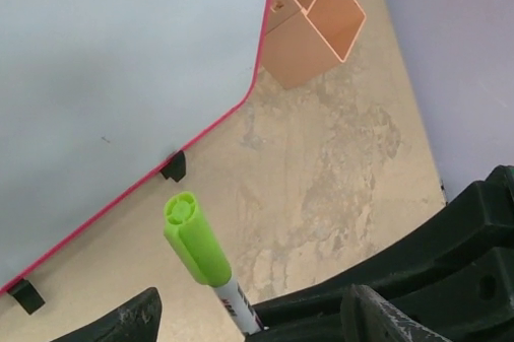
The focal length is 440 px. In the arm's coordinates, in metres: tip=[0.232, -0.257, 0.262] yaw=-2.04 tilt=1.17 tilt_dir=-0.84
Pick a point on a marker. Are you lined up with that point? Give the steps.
Marker: at (188, 232)
Going straight down, the gripper lands at: (229, 297)
Error right in the image ≈ -0.029 m
Error up in the image ≈ 0.018 m
Image right, in the arm's axes = (cos(yaw), sin(yaw)) = (cos(-2.04), sin(-2.04)) = (-0.452, -0.892)
Image up, in the arm's axes = (-sin(yaw), cos(yaw)) = (0.892, -0.452)
Move = error right × image right + error up × image up = -0.029 × (-0.452, -0.892) + 0.018 × (0.892, -0.452) = (0.029, 0.018) m
Goal = tip + move = (0.232, -0.257) + (0.029, 0.018) = (0.261, -0.239) m
Length of the move = √(0.029² + 0.018²) = 0.034 m
Lined up (within 0.02 m)? 0.034 ≥ 0.02, so no
